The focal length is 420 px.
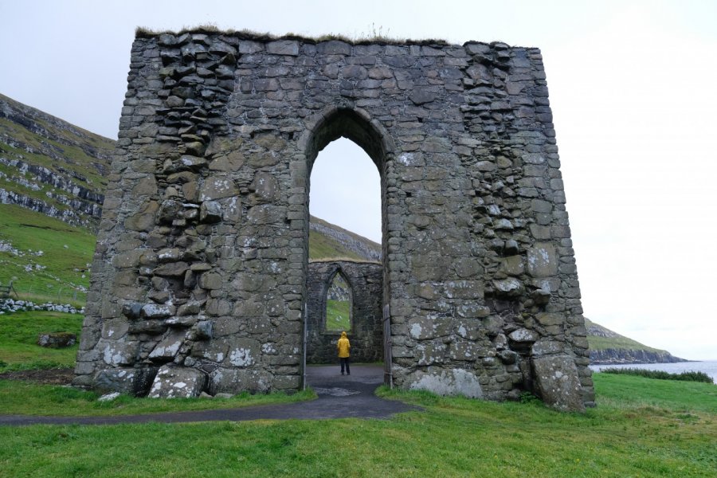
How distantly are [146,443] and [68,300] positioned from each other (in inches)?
1315

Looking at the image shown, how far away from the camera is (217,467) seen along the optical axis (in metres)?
4.08

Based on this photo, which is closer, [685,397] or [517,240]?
[517,240]

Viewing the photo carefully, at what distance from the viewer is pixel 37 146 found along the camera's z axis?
78.1 metres

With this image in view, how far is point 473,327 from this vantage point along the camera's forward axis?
367 inches

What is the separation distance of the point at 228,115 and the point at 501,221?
7.25m

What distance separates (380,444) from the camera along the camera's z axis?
15.6 ft

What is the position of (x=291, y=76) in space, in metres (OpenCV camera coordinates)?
(-1.73, -4.18, 10.71)

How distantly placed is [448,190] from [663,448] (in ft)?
21.2

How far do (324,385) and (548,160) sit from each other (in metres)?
8.34

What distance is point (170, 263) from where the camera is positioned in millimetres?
9352

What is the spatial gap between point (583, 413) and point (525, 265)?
130 inches

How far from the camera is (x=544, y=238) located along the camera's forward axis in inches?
396

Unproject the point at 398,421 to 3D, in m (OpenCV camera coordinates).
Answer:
(0.58, 2.65, 6.03)

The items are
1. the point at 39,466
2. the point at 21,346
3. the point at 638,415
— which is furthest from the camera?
the point at 21,346

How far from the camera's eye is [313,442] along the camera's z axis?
4789mm

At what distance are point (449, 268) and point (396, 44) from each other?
6.19m

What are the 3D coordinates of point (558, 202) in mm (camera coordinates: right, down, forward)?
(5002, -905, 10383)

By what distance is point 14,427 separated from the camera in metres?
5.41

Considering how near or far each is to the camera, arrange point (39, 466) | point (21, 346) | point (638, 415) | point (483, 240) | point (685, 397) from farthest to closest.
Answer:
point (21, 346)
point (685, 397)
point (483, 240)
point (638, 415)
point (39, 466)

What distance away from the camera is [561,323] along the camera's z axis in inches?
372

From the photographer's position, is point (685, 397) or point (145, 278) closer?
point (145, 278)

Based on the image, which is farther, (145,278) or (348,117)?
(348,117)
